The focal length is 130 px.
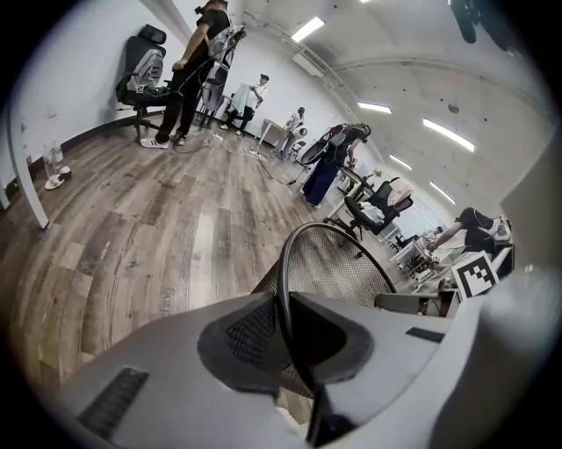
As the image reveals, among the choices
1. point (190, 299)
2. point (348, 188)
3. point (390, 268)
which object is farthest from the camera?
point (348, 188)

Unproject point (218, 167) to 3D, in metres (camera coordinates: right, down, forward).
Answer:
(-0.645, -0.611, 1.240)

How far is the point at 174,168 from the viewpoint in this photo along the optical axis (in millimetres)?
846

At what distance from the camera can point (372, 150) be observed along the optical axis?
4462 millimetres

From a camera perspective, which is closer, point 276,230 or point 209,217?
point 209,217

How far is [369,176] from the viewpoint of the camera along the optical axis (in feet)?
5.828

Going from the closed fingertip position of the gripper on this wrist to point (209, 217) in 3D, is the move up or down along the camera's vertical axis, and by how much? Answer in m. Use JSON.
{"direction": "up", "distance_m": 0.099}

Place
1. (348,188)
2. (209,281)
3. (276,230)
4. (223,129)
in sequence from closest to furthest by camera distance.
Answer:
(209,281)
(276,230)
(223,129)
(348,188)

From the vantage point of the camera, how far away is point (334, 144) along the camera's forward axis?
148.6 cm

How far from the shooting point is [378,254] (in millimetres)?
2290

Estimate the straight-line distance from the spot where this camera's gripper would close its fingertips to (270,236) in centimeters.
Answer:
83.7

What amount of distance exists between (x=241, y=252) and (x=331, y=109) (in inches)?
222.39

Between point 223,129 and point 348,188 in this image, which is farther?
point 348,188

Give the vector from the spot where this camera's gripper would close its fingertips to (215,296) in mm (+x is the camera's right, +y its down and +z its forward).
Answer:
(-271, 240, 361)

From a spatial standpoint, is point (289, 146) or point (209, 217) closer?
point (209, 217)

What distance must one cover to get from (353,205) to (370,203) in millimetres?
344

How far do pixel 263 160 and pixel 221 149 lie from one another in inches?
34.05

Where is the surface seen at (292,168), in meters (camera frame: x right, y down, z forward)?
(0.337, -1.492, 3.298)

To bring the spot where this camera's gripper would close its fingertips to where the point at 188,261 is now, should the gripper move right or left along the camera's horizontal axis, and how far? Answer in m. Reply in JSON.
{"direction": "left", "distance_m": 0.410}

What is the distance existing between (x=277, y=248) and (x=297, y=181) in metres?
1.997

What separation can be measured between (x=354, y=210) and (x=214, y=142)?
7.258ft

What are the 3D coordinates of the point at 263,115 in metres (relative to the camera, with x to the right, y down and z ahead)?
(-0.519, -3.558, 3.511)

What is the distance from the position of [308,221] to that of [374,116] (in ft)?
18.391

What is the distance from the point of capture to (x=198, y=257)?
0.544m

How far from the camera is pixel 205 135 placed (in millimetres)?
1792

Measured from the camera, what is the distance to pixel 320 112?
12.191 ft

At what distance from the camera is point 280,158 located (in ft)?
11.565
